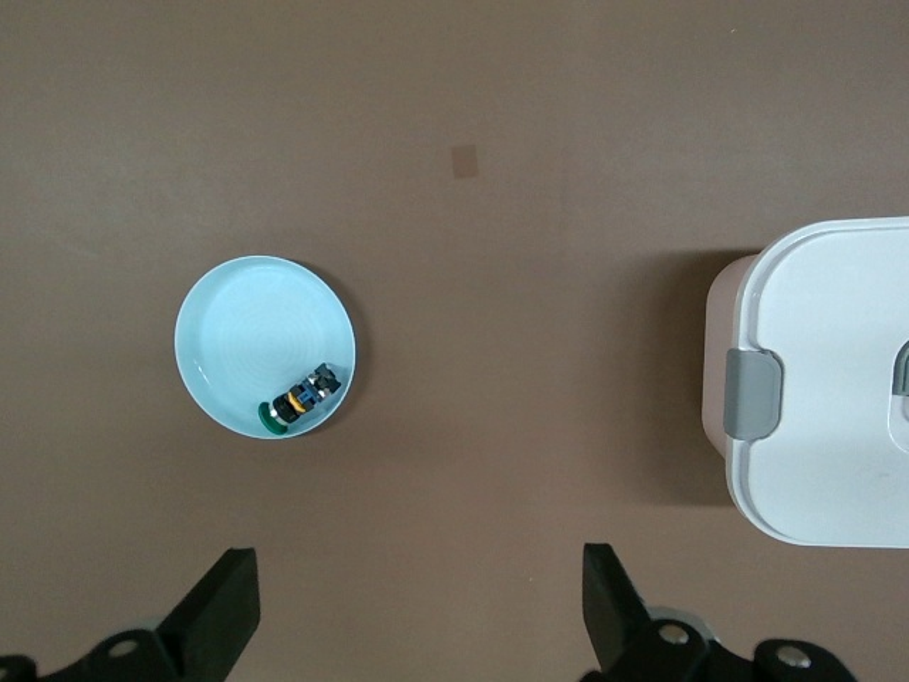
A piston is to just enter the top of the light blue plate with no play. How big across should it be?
16.7 centimetres.
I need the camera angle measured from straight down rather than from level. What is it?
9°.
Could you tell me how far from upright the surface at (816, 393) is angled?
88°.
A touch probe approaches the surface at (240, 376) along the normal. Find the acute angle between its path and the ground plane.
88°.
